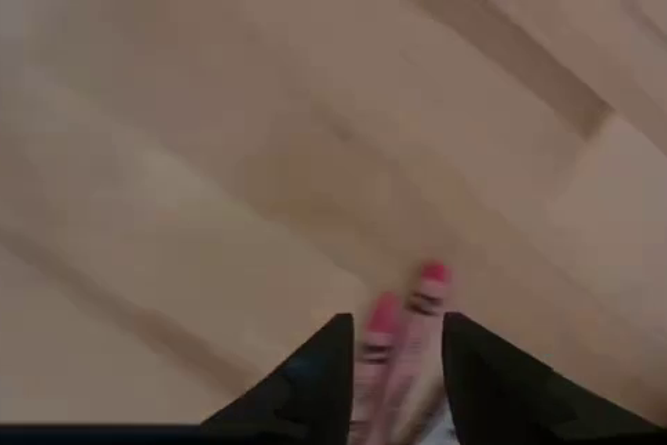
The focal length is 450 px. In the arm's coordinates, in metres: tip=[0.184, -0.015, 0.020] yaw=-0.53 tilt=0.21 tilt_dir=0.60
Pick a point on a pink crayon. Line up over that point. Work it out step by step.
Pink crayon: pixel (424, 308)
Where the gripper would land: (382, 292)
Offset right in the picture: about 0.013 m
Offset up in the picture: about -0.005 m
Picture right, in the arm's axes = (cos(yaw), sin(yaw)) = (cos(-0.53), sin(-0.53)) = (0.863, -0.506)
Picture up, in the arm's axes = (-sin(yaw), cos(yaw)) = (0.506, 0.863)
Move = offset right * picture right + offset up * picture up = 0.013 * (0.863, -0.506) + (-0.005) * (0.506, 0.863) = (0.009, -0.011) m
Goal = tip + move = (0.184, -0.015) + (0.009, -0.011) = (0.193, -0.026) m
Length of the move = sqrt(0.009^2 + (-0.011)^2) = 0.014 m
Lined up before moving (within 0.02 m)? 0.014 < 0.02, so yes
